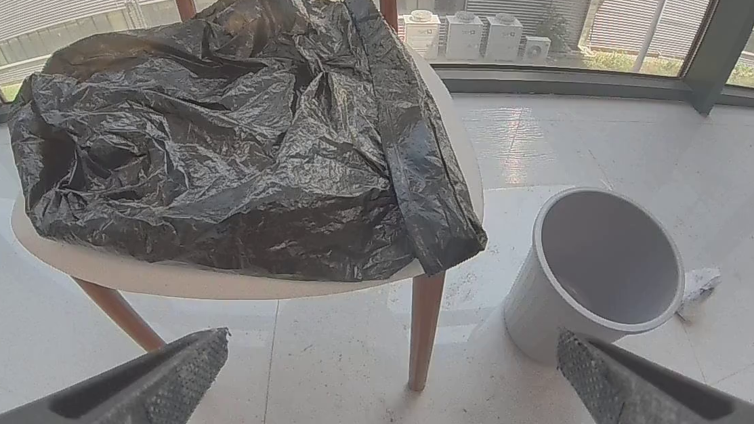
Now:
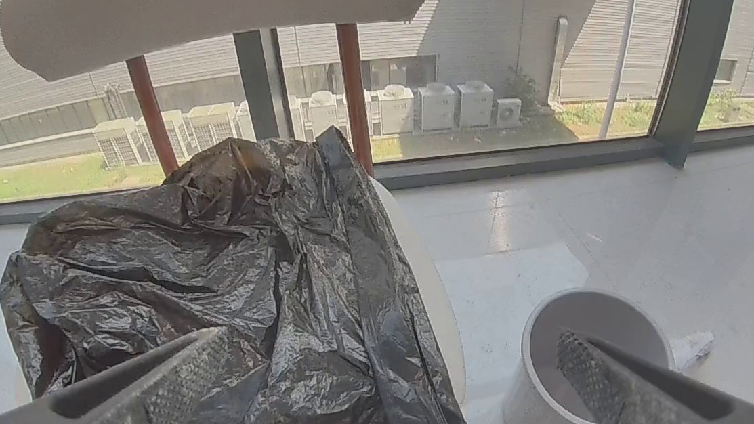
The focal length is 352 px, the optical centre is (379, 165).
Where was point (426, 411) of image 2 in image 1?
[444, 207]
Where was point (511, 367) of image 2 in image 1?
[516, 267]
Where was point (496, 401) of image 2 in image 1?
[498, 301]
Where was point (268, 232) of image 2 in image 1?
[289, 64]
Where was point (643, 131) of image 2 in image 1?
[673, 74]
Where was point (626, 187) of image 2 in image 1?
[649, 124]
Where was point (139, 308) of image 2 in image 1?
[150, 115]
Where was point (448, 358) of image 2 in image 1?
[467, 176]
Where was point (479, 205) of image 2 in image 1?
[500, 115]
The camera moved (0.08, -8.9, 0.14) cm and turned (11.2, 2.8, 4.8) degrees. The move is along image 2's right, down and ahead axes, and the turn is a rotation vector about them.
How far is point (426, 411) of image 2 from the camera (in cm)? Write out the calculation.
Same point in image 1: (444, 207)
Lens distortion: too large to triangulate
Depth by eye ≈ 17.6 cm
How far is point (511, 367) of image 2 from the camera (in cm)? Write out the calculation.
Same point in image 1: (516, 267)
Lens distortion: too large to triangulate
Depth by eye ≈ 61.8 cm
